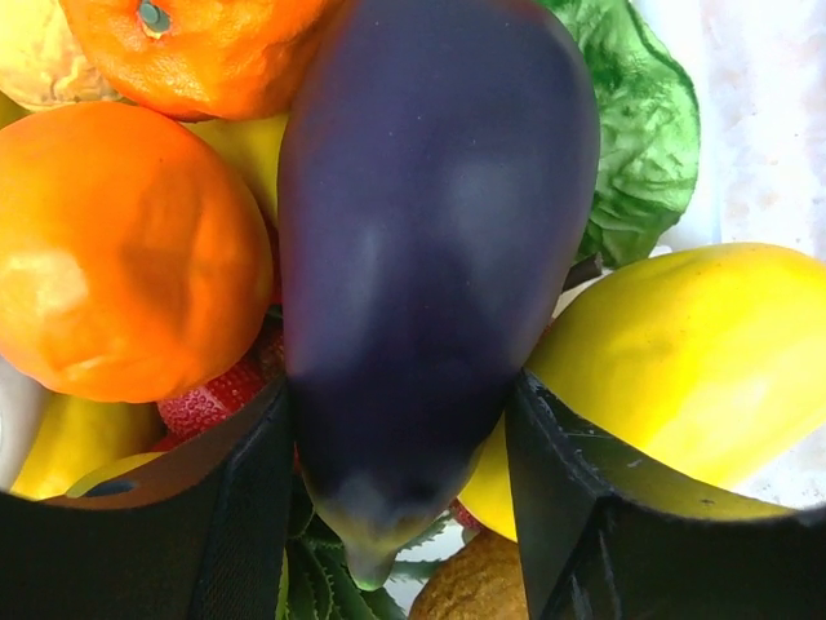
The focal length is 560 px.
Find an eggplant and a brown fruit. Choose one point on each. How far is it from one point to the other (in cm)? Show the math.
Eggplant: pixel (440, 147), depth ≈ 10.4 cm
Brown fruit: pixel (475, 590), depth ≈ 16.4 cm
Difference in the image plane ≈ 11.4 cm
Depth difference = 16.4 − 10.4 = 6.0 cm
Distance = √(difference in the image plane² + depth difference²) = √(11.4² + 6.0²) = 12.9 cm
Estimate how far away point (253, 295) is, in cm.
15.7
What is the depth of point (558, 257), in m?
0.119
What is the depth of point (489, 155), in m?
0.105
